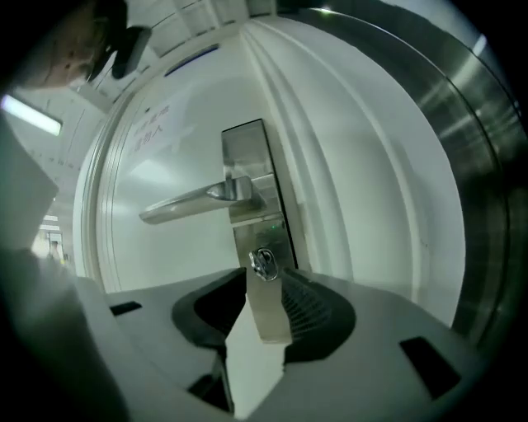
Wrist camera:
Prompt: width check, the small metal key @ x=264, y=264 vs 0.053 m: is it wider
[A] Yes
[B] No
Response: B

